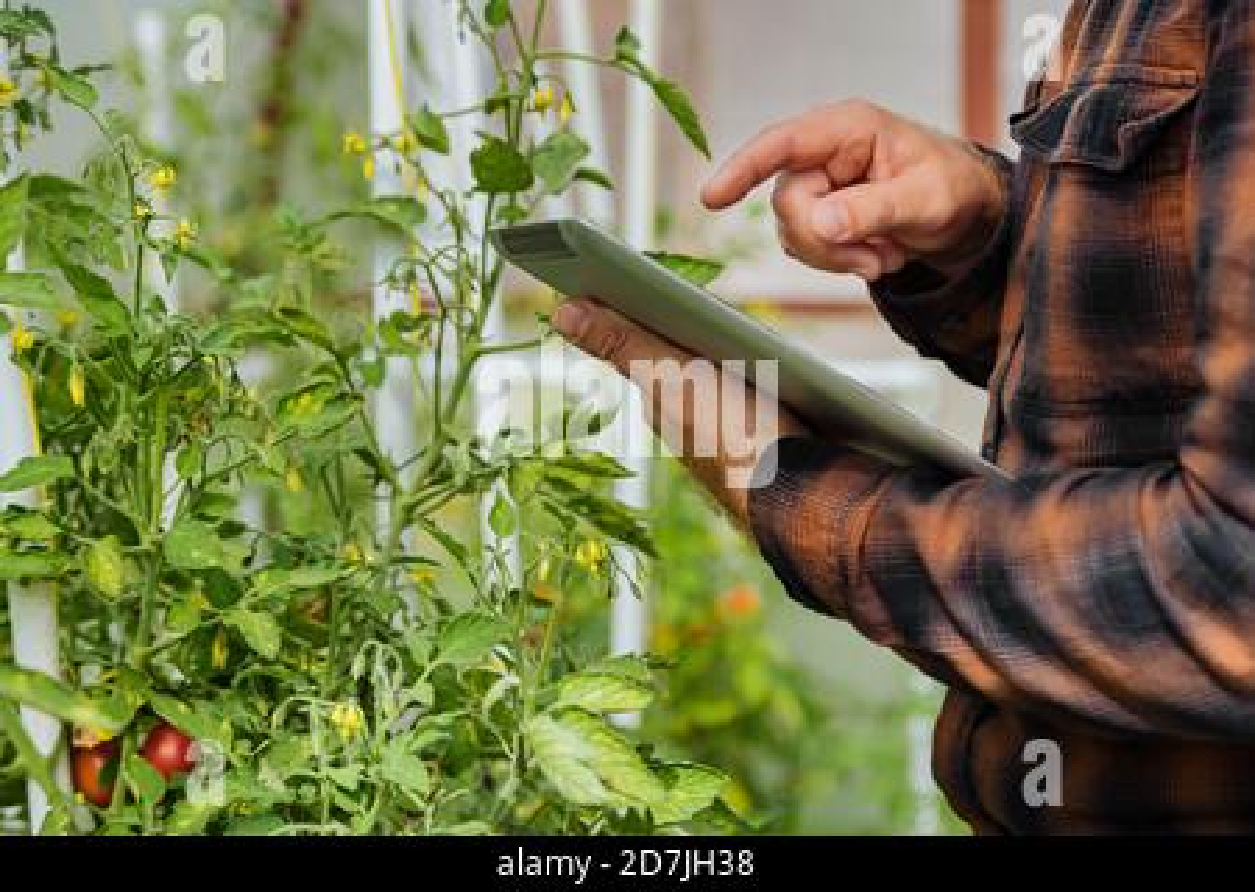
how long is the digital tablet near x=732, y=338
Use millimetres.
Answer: 230 mm
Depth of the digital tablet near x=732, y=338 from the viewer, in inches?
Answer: 57.0 in
